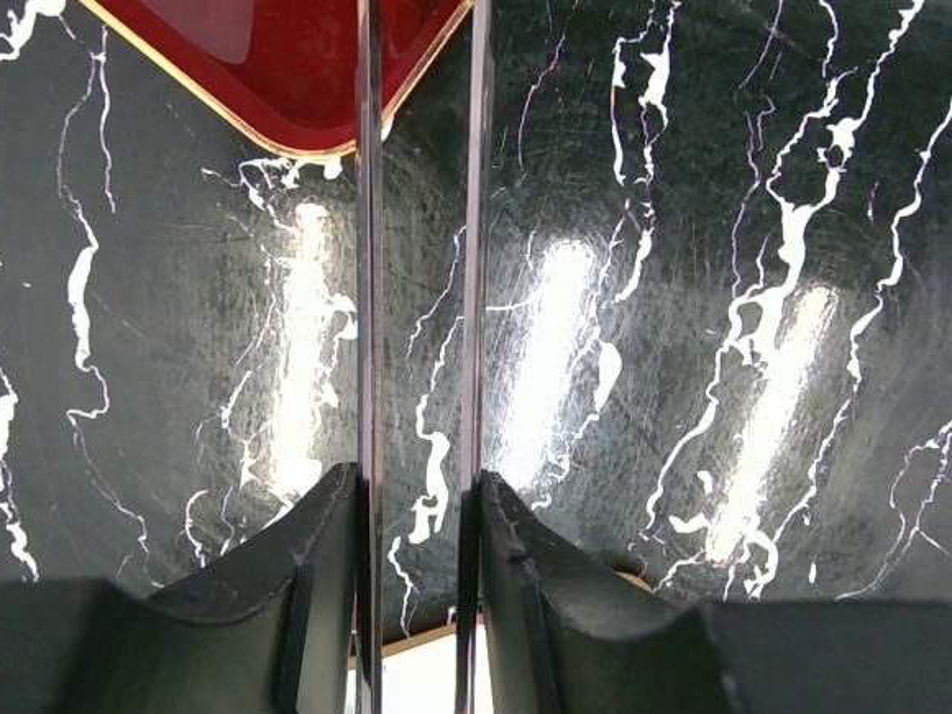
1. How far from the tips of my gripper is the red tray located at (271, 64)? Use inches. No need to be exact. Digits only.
6
